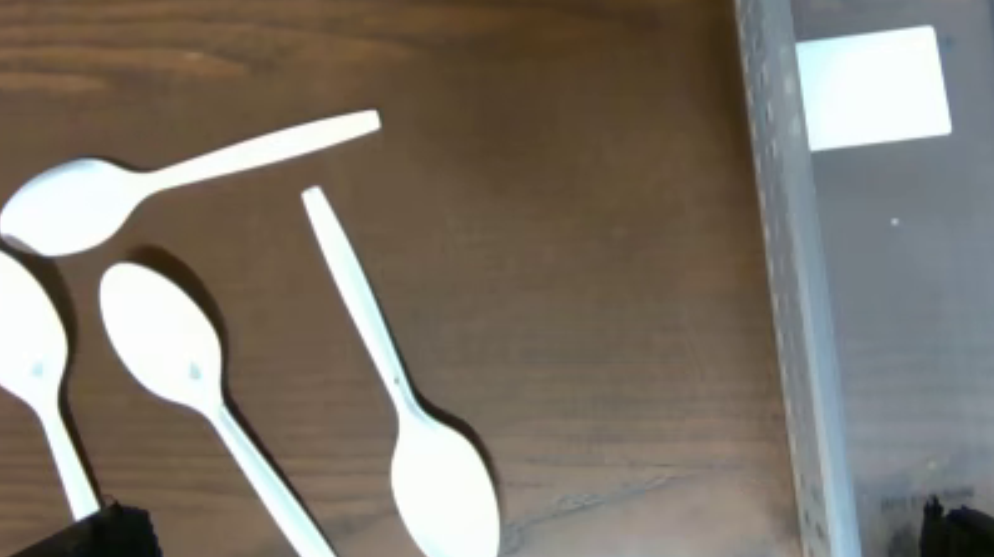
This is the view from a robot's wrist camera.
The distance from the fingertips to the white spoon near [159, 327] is 27.5 centimetres.
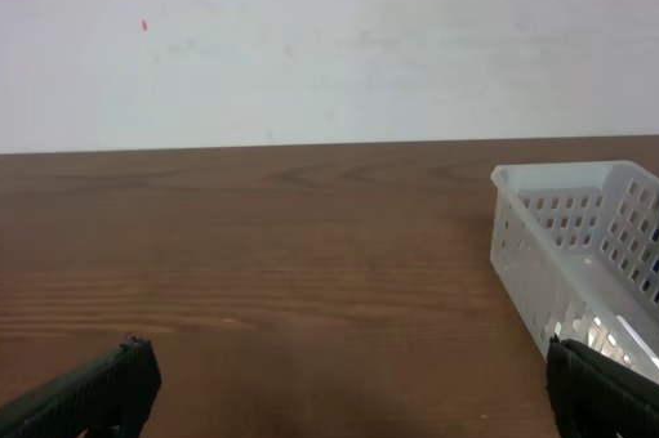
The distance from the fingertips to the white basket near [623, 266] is 35.7 centimetres.
